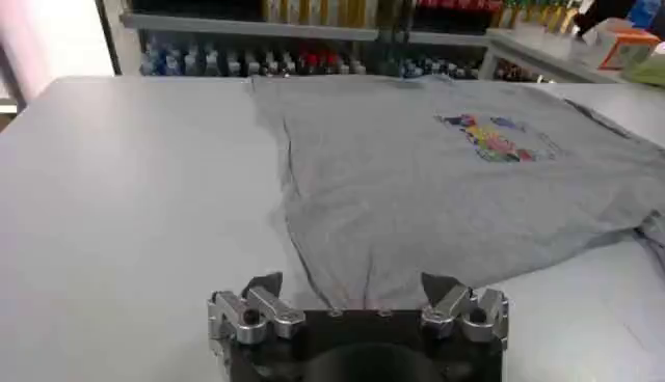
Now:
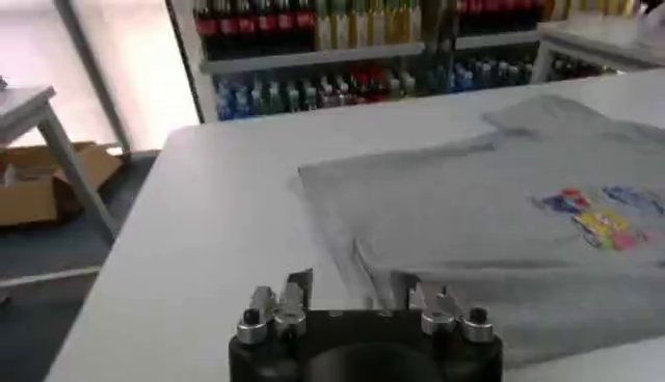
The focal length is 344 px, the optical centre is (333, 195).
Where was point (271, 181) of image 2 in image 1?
[188, 151]
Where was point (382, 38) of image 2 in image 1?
[336, 19]
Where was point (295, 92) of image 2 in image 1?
[236, 65]
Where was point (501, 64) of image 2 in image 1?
[449, 65]
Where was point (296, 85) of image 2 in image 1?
[238, 57]
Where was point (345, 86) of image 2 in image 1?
[292, 65]
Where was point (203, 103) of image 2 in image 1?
[123, 61]
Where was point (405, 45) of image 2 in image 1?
[359, 30]
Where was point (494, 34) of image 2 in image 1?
[445, 33]
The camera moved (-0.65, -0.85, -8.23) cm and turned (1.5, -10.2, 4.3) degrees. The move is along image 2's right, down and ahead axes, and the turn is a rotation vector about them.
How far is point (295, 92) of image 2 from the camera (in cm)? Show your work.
Same point in image 1: (236, 65)
Lens distortion: small
With the camera's turn undone = (236, 65) rotated by (-1.5, 10.2, -4.3) degrees = (292, 85)
Shift in y = 85 − 92 = -7 px, too small to triangulate
Depth ≈ 140.2 cm
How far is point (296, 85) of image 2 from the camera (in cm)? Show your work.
Same point in image 1: (238, 57)
Lens distortion: small
With the camera's turn undone = (238, 57) rotated by (-1.5, 10.2, -4.3) degrees = (293, 77)
Shift in y = 77 − 85 = -8 px, too small to triangulate
Depth ≈ 148.9 cm
